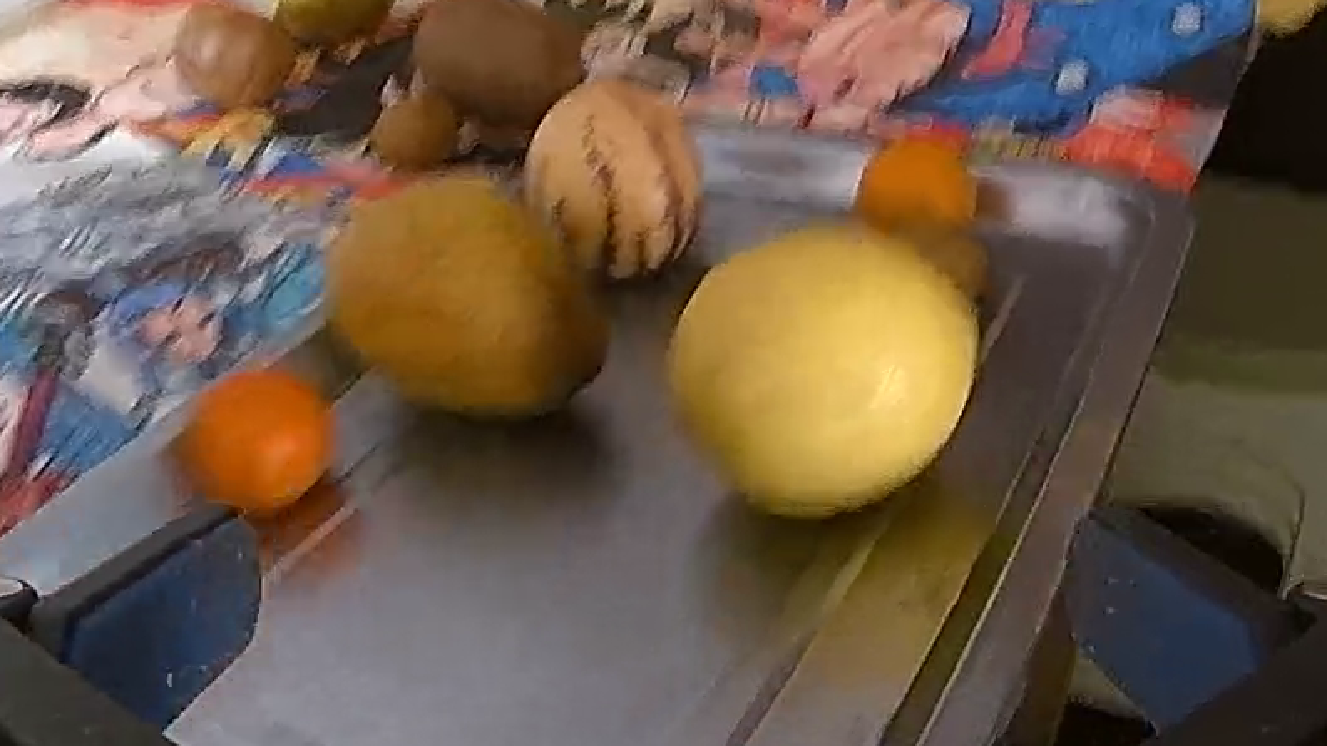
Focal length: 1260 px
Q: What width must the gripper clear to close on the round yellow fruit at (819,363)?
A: I'd estimate 2.3 inches.
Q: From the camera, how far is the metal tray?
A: Roughly 9.0 inches from the viewpoint.
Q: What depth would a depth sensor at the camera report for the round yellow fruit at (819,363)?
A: Somewhere near 9.1 inches.
